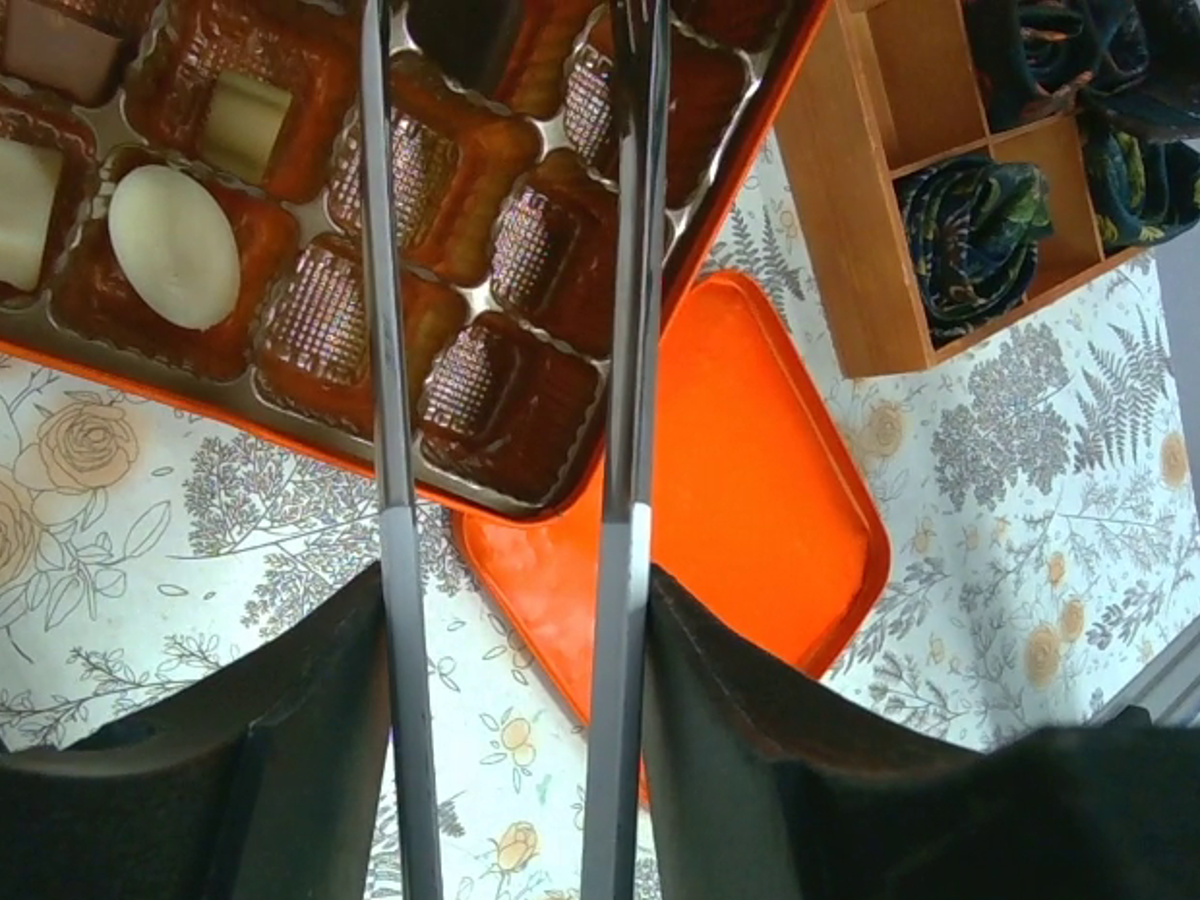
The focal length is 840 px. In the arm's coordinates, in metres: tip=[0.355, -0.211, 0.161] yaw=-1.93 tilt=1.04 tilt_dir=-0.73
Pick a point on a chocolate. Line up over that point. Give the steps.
Chocolate: at (62, 51)
Going straight down, the gripper lands at: (288, 552)
Gap right in the picture ≈ -0.074 m
Gap up in the picture ≈ 0.099 m
Picture right, in the arm's axes = (cos(yaw), sin(yaw)) = (cos(-1.93), sin(-1.93)) = (-0.352, -0.936)
Picture up, in the arm's axes = (-sin(yaw), cos(yaw)) = (0.936, -0.352)
Move = gap right · picture right + gap up · picture up = -0.074 · (-0.352, -0.936) + 0.099 · (0.936, -0.352) = (0.119, 0.034) m
New position = tip + move = (0.355, -0.211) + (0.119, 0.034) = (0.474, -0.177) m
Distance to move = √(0.119² + 0.034²) = 0.124 m
Already lined up (within 0.02 m)? 0.124 ≥ 0.02, so no
